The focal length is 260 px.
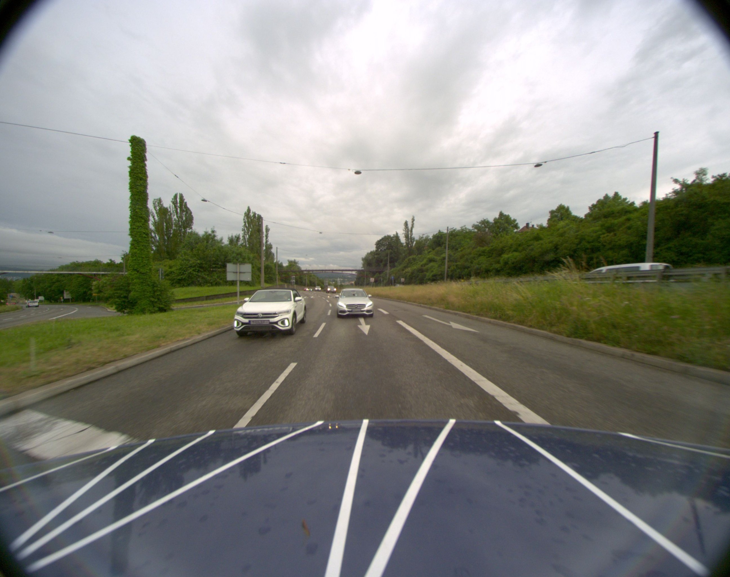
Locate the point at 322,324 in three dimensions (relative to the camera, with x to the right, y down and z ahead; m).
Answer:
(-1.89, 1.44, 11.07)

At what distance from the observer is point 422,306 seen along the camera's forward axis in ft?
61.8

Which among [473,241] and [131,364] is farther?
[473,241]

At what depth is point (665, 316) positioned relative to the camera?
225 inches

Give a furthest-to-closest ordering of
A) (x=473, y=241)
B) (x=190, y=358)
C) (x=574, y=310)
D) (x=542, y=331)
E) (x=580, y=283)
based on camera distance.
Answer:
(x=473, y=241) → (x=580, y=283) → (x=542, y=331) → (x=574, y=310) → (x=190, y=358)

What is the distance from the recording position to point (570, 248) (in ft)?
88.7

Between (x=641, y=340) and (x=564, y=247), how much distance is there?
28.0 m

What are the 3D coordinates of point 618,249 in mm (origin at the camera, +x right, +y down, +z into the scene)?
(22302, -3699, 22635)

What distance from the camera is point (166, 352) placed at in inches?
252

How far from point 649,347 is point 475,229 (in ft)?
247

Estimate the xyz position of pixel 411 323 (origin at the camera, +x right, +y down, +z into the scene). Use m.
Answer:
(2.06, 1.45, 11.72)

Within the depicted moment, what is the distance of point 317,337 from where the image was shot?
8500 mm

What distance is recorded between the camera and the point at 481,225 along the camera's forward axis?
227ft

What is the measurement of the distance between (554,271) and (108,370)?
36.1 m

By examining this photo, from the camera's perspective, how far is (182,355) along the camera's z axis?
21.3ft

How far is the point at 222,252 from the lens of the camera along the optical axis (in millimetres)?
40914

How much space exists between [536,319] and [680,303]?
3.06 meters

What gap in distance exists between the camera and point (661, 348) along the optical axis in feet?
15.6

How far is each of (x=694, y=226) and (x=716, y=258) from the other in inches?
147

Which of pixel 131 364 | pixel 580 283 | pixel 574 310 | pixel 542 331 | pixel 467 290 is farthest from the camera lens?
pixel 467 290

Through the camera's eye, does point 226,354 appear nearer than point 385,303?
Yes

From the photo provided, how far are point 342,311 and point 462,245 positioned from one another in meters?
57.1

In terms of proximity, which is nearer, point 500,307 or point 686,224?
point 500,307
